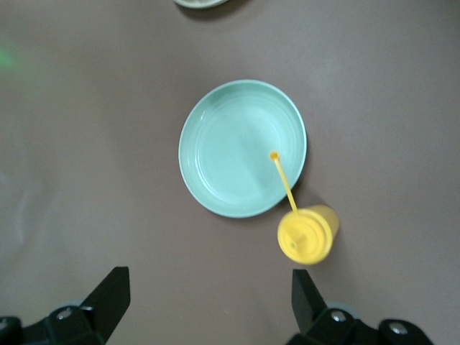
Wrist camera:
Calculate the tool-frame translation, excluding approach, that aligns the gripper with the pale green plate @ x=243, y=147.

right: 3.0 cm, up: 6.9 cm

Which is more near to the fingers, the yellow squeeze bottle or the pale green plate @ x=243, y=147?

yellow squeeze bottle

